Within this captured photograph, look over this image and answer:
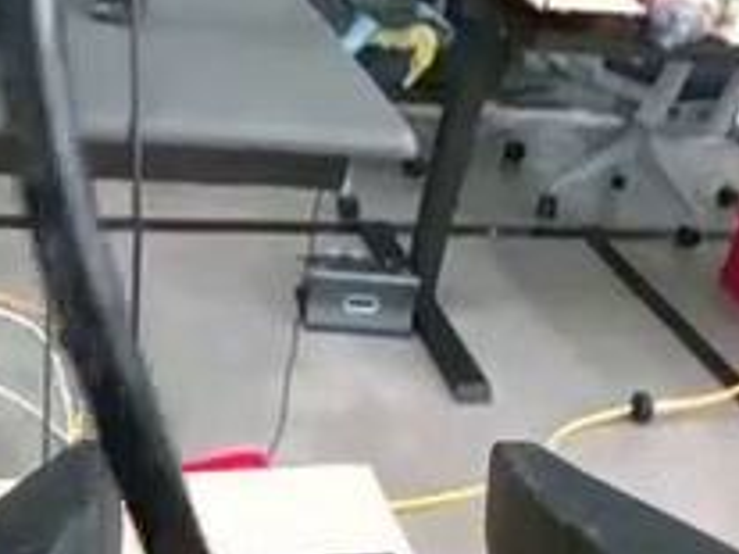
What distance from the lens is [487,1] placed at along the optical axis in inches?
90.56

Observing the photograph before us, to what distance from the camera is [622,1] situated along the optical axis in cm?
219.2

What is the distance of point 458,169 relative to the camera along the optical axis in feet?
8.876

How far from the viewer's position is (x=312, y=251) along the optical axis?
2859mm

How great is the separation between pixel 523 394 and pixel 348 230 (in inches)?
27.12

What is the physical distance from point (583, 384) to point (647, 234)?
0.926 meters

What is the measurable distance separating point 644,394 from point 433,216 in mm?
604

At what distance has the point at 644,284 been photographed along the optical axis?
123.08 inches

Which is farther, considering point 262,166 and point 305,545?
point 262,166

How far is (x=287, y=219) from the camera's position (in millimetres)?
3066

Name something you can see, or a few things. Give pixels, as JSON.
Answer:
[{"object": "cord", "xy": [116, 362]}]

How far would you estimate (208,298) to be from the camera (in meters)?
2.647

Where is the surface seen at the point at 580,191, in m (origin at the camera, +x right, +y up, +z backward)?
(0.609, 0.253, -3.556)

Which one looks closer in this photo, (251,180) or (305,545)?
(305,545)

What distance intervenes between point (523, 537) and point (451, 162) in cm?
261.1

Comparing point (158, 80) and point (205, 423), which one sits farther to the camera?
point (205, 423)

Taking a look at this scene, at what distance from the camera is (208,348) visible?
2.464m

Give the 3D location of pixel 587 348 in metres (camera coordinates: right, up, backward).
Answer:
(0.493, -0.167, -2.782)
